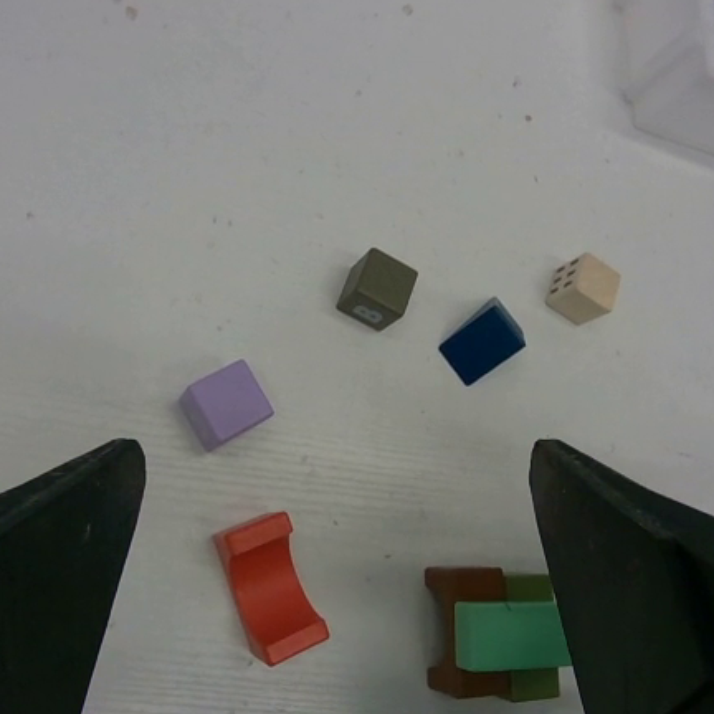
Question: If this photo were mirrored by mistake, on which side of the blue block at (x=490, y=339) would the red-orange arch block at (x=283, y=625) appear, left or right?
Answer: Right

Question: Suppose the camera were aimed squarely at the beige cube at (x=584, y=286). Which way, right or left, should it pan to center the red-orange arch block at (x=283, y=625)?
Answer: Left

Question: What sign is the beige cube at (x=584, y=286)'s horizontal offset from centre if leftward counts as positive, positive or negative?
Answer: Negative

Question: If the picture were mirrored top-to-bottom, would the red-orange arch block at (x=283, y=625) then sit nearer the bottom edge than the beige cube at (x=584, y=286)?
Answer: No

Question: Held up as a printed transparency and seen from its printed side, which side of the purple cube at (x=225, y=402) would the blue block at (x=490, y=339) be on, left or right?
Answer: Right

